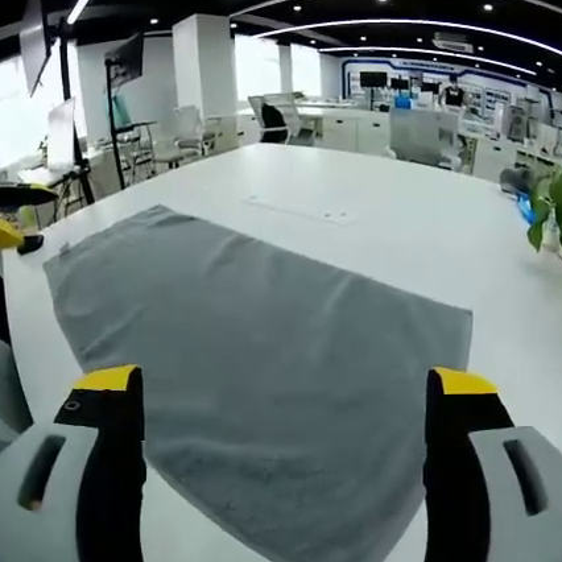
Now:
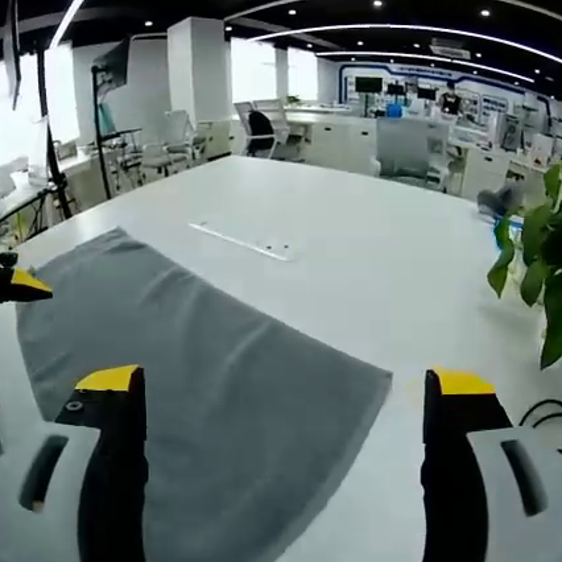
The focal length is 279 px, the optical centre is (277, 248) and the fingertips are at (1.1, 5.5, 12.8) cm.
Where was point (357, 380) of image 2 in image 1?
[443, 319]
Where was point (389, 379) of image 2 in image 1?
[471, 316]
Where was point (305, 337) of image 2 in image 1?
[387, 286]
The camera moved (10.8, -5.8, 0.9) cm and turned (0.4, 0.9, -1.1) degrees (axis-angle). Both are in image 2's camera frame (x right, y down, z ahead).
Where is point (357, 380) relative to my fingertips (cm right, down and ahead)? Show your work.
Same point in image 1: (443, 319)
Lens distortion: too large to triangulate
Depth by eye ~ 28.8 cm
Right of the camera ~ 9.2 cm
Down from the camera ~ 15.3 cm
From the fingertips = (right, down, depth) - fingertips = (9.2, 15.3, 28.8) - (1.1, 5.5, 12.8) = (8.1, 9.8, 16.0) cm
Between the fingers? no
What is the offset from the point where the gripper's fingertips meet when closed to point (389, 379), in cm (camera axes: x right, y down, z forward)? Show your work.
Same point in image 1: (471, 316)
Lens distortion: too large to triangulate
Depth by eye ~ 28.4 cm
Right of the camera ~ 13.2 cm
Down from the camera ~ 15.5 cm
From the fingertips = (right, down, depth) - fingertips = (13.2, 15.5, 28.4) - (1.1, 5.5, 12.8) = (12.1, 10.0, 15.6) cm
Between the fingers? no
